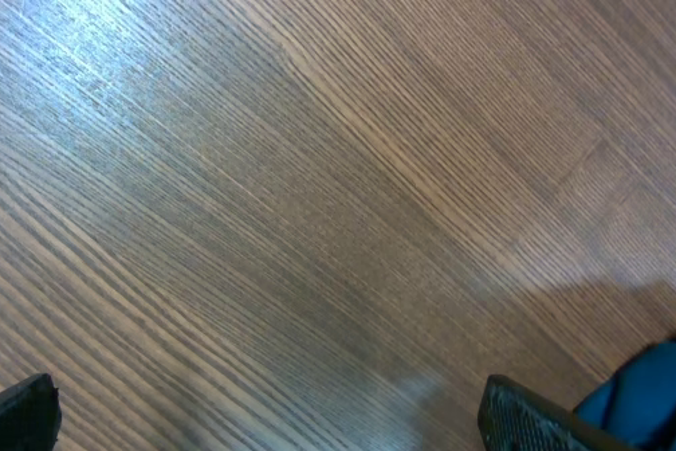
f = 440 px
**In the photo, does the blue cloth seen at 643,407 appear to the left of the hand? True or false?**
False.

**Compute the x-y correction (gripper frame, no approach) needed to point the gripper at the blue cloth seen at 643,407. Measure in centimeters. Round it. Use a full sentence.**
The gripper should go 22 cm to the right and 13 cm down.

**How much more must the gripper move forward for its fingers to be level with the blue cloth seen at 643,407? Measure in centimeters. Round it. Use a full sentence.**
Ignoring sideways offset, the blue cloth seen at 643,407 is ahead of the fingertips along the approach axis by 12 cm.

